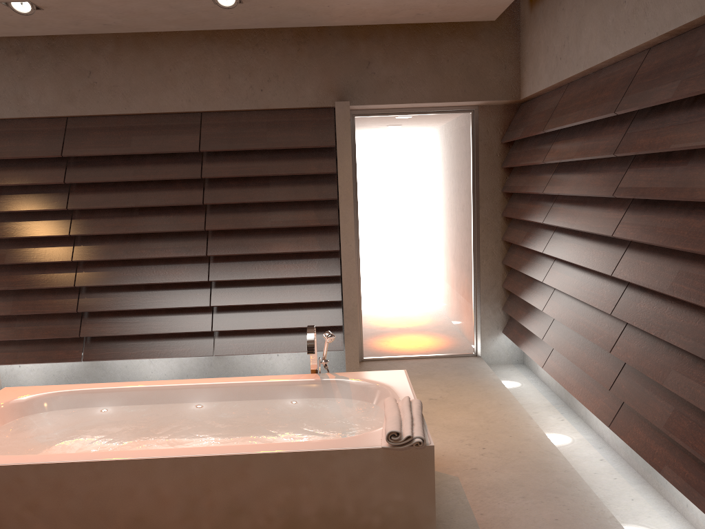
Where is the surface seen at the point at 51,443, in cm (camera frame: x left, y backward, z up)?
(125, -254, -74)

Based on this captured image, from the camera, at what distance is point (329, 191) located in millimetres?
4473

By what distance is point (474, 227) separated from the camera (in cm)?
487

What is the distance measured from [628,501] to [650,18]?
85.0 inches

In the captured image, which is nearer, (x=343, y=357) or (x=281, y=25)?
(x=281, y=25)

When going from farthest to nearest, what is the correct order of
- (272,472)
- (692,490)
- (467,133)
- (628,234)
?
(467,133), (628,234), (692,490), (272,472)

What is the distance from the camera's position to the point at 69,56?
435 cm

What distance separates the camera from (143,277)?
4.51 metres

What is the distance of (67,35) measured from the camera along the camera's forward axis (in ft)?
14.2

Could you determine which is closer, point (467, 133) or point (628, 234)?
point (628, 234)

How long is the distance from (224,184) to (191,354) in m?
1.29

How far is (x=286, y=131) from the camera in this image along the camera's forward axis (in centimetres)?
445

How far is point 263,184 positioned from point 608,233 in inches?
98.0

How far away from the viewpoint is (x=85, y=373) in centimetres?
476

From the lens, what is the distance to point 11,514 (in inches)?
85.8

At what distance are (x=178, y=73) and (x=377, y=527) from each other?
345 centimetres

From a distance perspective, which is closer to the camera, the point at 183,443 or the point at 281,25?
the point at 183,443

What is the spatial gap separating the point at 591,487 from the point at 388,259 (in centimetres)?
239

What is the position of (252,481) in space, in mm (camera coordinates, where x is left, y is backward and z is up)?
(359, -2185, -775)

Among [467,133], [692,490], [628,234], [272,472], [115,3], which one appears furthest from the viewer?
[467,133]

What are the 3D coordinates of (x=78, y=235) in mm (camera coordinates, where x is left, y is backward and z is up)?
(2039, -4538, 212)

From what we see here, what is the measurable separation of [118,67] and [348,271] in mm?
2202

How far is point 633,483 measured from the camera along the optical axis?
300cm
